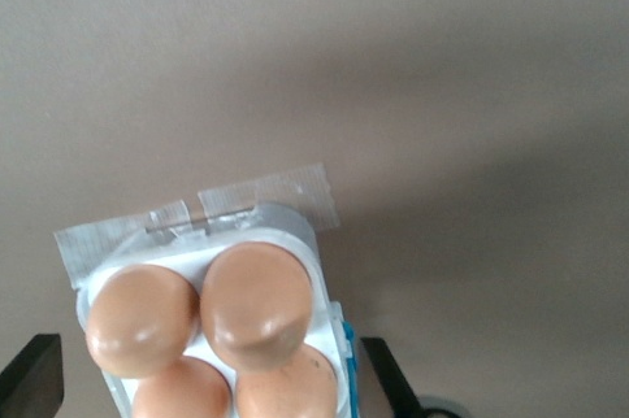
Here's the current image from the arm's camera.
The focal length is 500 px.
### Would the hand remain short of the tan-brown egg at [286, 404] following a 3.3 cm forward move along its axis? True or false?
False

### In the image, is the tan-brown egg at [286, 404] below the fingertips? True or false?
True.

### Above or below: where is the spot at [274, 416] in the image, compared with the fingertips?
In the image, the spot at [274, 416] is below the fingertips.

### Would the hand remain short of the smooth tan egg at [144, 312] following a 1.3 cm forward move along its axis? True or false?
True

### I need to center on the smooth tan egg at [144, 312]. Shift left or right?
For the smooth tan egg at [144, 312], it's left.

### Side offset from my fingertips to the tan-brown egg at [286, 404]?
Looks like 1.0 in right.

